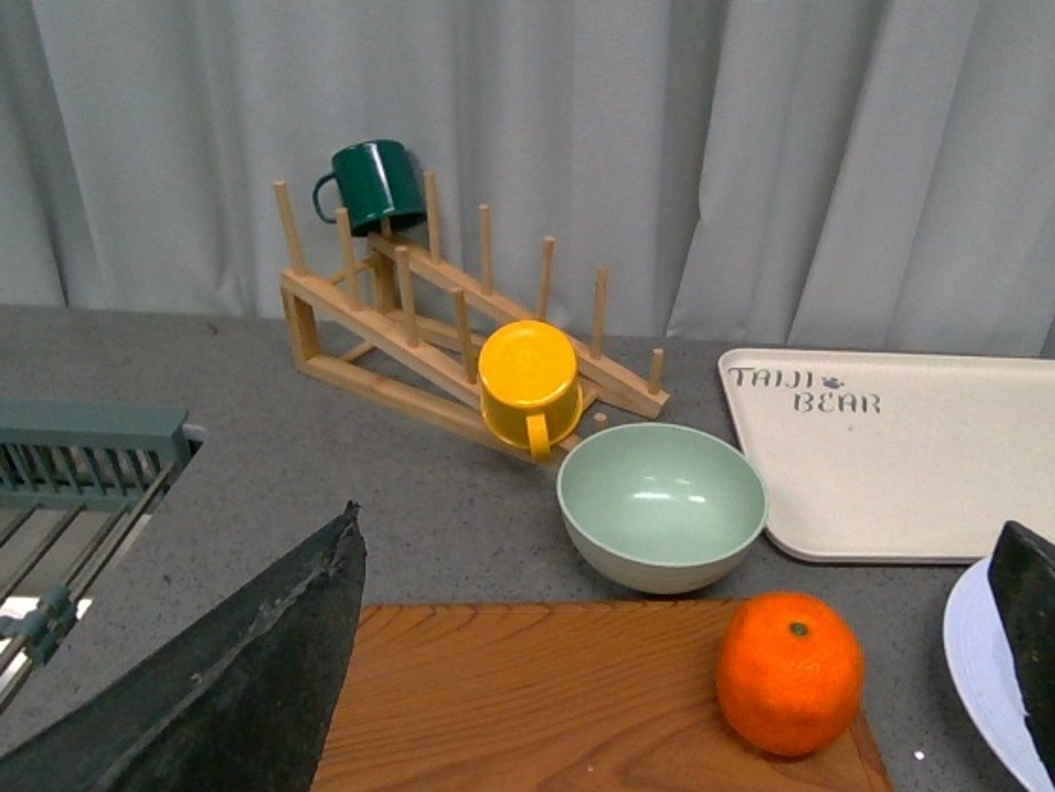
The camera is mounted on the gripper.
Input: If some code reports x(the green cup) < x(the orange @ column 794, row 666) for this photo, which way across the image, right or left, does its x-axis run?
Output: Right
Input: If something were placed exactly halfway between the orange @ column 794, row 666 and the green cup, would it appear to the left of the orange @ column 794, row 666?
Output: Yes
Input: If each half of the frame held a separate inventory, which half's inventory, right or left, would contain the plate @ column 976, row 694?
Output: Right
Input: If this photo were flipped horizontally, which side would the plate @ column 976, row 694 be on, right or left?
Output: Left
